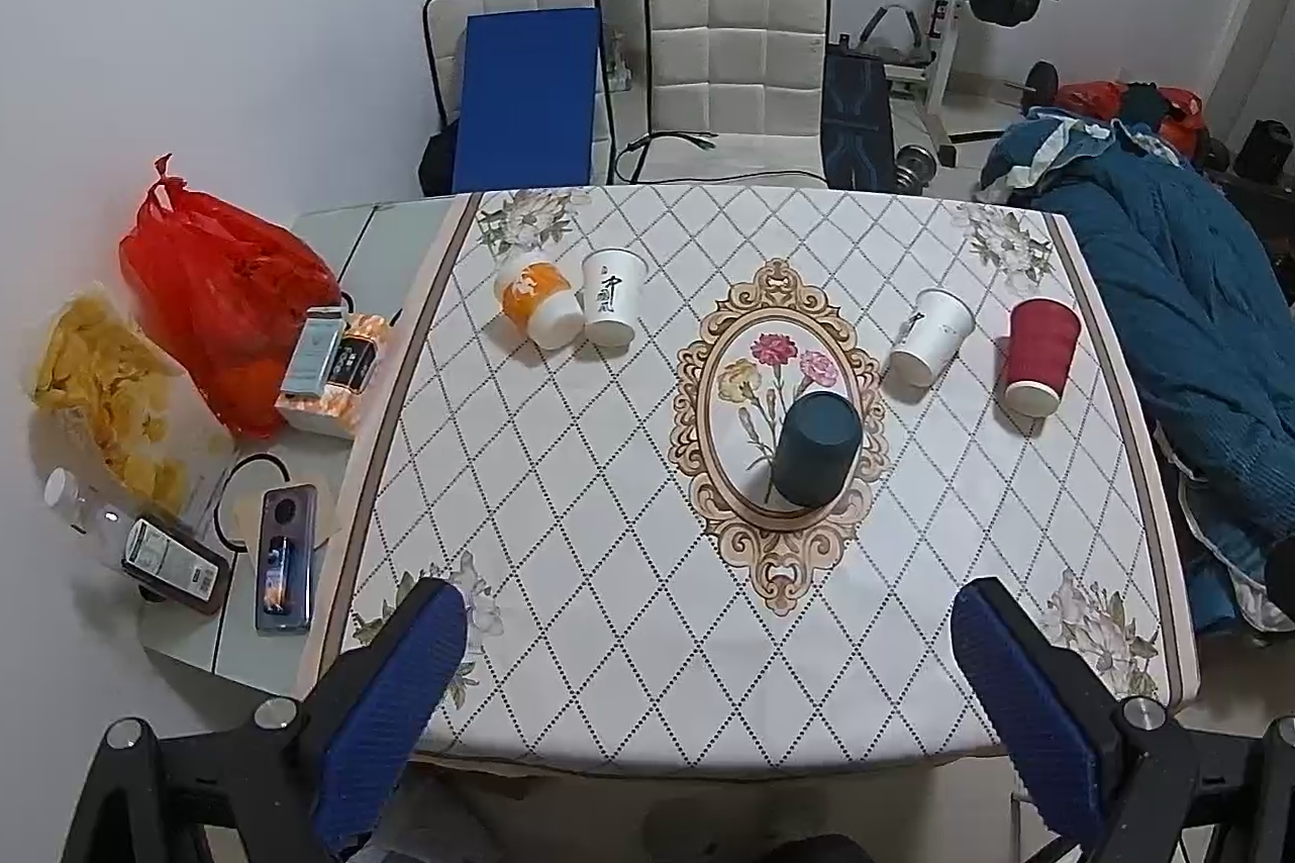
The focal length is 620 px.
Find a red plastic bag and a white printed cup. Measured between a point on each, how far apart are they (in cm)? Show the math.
Red plastic bag: pixel (217, 294), depth ≈ 50.1 cm
White printed cup: pixel (611, 296), depth ≈ 61.6 cm
Difference across the image ≈ 42.2 cm
Depth difference = 61.6 − 50.1 = 11.5 cm
Distance = √(difference across the image² + depth difference²) = √(42.2² + 11.5²) = 43.7 cm
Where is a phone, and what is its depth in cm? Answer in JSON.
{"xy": [285, 559], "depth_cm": 50.1}
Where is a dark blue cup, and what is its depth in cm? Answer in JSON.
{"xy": [815, 448], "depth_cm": 48.1}
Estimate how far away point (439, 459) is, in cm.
57.9
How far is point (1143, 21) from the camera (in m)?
1.763
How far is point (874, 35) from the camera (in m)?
2.046
